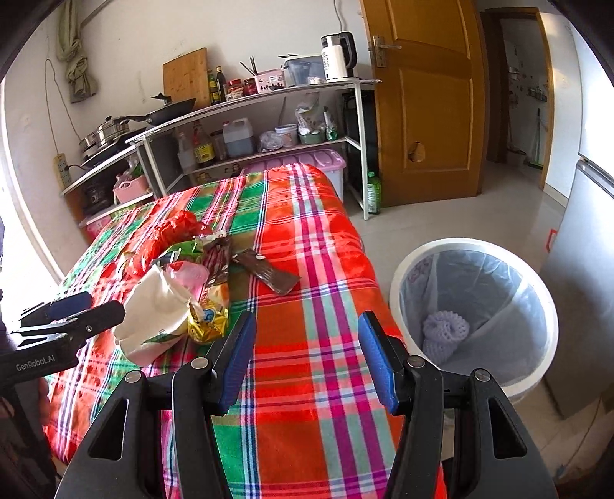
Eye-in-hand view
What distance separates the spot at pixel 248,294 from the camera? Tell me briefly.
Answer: 21.8 cm from the camera.
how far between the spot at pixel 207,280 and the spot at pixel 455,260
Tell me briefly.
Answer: Looks like 33.7 cm.
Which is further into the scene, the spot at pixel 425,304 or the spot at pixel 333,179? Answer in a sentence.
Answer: The spot at pixel 333,179 is further away.
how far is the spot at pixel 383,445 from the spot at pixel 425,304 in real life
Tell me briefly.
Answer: Roughly 28.9 cm in a straight line.
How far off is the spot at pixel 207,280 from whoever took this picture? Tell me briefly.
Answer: Approximately 22.4 cm.
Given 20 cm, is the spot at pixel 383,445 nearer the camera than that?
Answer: yes
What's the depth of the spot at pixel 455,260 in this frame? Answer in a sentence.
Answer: I'd estimate 30.6 cm.
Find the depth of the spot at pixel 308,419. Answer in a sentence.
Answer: I'd say 12.4 cm.
